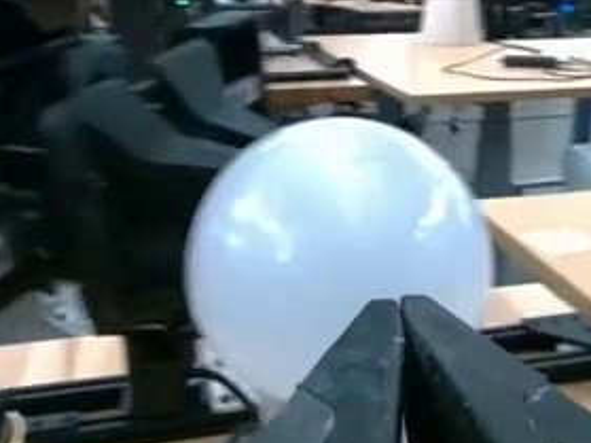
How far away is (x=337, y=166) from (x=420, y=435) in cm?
5.7

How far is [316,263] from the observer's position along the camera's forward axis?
123mm

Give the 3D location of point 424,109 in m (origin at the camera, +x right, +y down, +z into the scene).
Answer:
(0.338, -0.293, 1.770)

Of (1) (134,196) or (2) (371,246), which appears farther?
(1) (134,196)

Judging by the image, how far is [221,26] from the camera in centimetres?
23.6

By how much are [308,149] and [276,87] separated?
6.324 ft

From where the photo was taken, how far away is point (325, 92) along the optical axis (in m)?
2.00

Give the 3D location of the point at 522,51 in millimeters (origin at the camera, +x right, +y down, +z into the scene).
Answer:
(790, -591, 2341)

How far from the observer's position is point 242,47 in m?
0.25

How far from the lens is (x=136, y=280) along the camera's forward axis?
17.6 centimetres

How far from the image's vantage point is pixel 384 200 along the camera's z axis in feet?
0.41

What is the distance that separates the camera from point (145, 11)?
467 mm

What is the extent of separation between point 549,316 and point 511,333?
0.05 m

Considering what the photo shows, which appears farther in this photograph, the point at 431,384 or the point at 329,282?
the point at 329,282

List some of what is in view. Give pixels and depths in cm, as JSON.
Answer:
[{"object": "bulb", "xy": [337, 257], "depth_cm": 12.2}]

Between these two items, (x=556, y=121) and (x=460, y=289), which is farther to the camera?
(x=556, y=121)

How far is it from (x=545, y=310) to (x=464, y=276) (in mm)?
596

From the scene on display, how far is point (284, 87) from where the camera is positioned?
2021mm
